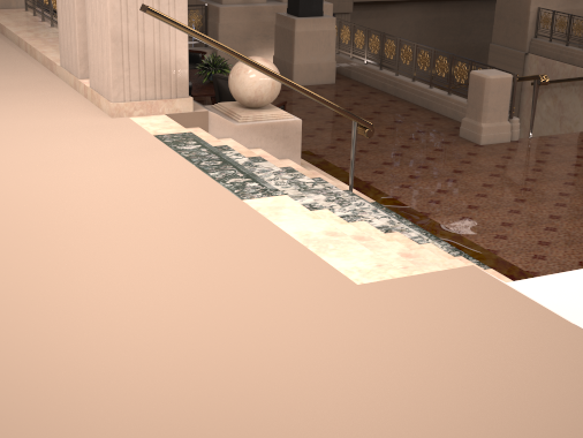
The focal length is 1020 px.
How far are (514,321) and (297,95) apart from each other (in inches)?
382

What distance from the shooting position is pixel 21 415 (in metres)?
4.09

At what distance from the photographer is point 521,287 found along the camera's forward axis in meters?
5.90

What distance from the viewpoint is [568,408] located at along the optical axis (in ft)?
13.9

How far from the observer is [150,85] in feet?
29.2

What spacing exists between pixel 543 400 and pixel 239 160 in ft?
14.3

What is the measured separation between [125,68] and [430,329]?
470 cm

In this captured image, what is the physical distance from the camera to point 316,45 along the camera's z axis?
1498 centimetres

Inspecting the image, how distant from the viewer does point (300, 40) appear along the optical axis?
14.8m

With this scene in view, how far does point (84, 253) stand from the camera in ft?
19.1

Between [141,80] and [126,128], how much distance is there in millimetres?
571

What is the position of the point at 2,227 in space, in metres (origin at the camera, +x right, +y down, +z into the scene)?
(-1.74, 0.06, 6.17)

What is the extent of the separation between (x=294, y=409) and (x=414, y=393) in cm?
54

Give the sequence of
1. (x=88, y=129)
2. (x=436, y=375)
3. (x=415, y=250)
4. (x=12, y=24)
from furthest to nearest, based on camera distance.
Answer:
(x=12, y=24), (x=88, y=129), (x=415, y=250), (x=436, y=375)

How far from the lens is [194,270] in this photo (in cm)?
561

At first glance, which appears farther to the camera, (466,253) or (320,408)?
(466,253)

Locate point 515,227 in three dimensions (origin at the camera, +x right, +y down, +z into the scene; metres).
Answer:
(2.07, 0.08, 9.37)

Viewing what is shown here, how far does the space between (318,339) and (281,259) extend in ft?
3.42

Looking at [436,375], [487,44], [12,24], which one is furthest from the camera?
[487,44]

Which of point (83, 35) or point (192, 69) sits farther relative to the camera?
point (192, 69)

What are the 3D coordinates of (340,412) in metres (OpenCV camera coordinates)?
(0.20, 0.80, 4.18)

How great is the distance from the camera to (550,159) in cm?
1163

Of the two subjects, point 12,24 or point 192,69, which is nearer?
point 12,24
